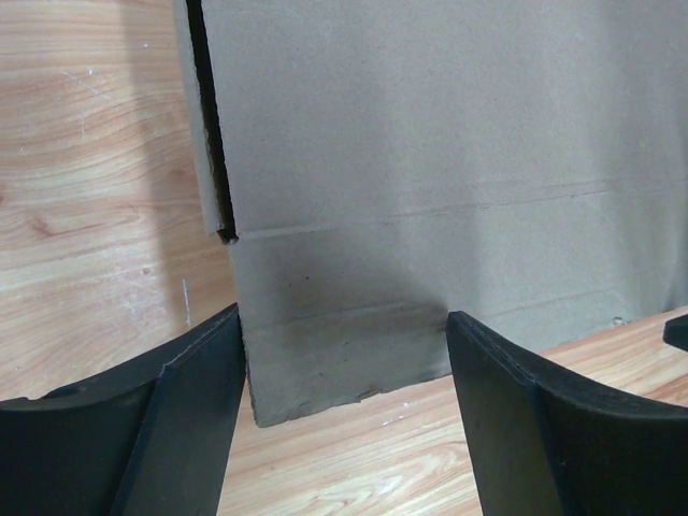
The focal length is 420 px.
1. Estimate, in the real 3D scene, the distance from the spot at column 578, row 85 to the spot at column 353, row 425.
19.6 centimetres.
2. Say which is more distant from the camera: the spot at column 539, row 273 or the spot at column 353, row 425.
The spot at column 353, row 425.
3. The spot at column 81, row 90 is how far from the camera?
17.5 centimetres.
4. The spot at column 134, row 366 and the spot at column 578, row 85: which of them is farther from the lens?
The spot at column 578, row 85.
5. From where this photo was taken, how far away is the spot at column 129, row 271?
18.7 centimetres.
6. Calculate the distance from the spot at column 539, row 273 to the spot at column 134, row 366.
14.6 centimetres.
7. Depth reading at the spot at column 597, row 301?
17.8 centimetres.
